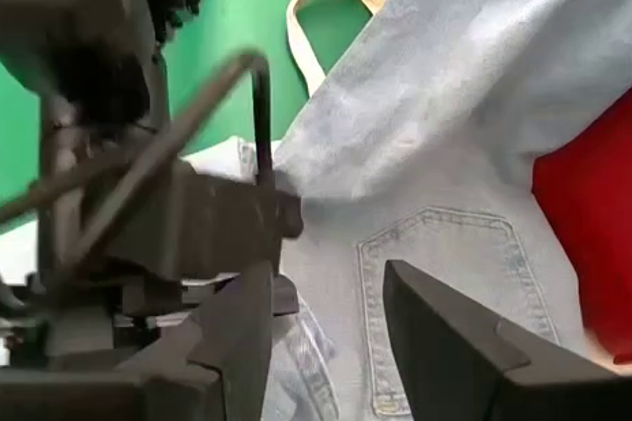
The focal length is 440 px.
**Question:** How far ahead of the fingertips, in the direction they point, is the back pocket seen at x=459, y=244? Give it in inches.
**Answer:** 10.0 inches or so.

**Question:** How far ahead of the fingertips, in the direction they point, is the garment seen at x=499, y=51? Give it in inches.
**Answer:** 8.8 inches or so.

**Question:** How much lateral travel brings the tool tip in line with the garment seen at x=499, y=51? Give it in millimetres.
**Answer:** 135 millimetres right.

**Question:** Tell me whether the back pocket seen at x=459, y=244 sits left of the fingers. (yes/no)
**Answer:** No

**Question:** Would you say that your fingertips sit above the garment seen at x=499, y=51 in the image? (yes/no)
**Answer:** No.

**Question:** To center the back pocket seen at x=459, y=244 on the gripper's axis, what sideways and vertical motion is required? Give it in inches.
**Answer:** Go 5.6 inches right and 4.1 inches down.

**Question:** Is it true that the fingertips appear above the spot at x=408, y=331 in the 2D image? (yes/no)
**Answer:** Yes.

